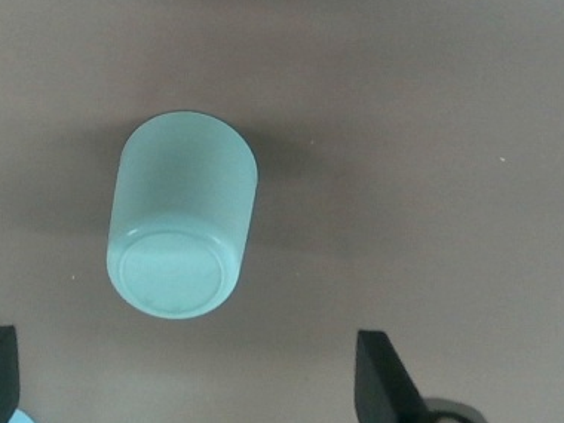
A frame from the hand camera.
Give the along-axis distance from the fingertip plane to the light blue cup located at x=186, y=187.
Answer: 88 mm
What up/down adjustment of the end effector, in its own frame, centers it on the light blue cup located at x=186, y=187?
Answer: up 27 mm
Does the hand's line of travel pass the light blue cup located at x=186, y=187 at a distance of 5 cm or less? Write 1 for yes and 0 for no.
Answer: 1
